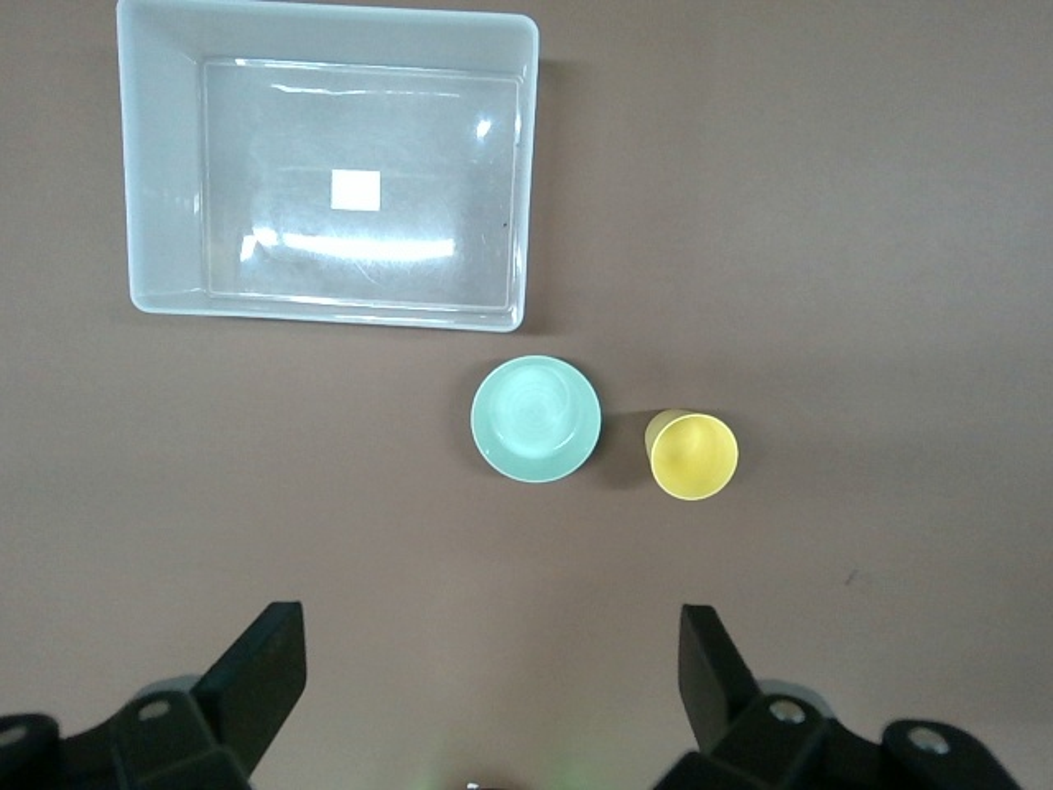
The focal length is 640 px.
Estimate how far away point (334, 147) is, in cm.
58.7
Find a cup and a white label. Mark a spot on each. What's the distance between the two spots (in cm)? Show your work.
Cup: at (693, 451), depth: about 57.7 cm
White label: at (356, 188), depth: about 59.3 cm
Difference in the image plane: about 39.5 cm
Depth difference = 59.3 - 57.7 = 1.6 cm
Distance = sqrt(difference in the image plane^2 + depth difference^2) = sqrt(39.5^2 + 1.6^2) = 39.5 cm
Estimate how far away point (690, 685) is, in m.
0.14
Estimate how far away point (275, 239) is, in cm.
60.1
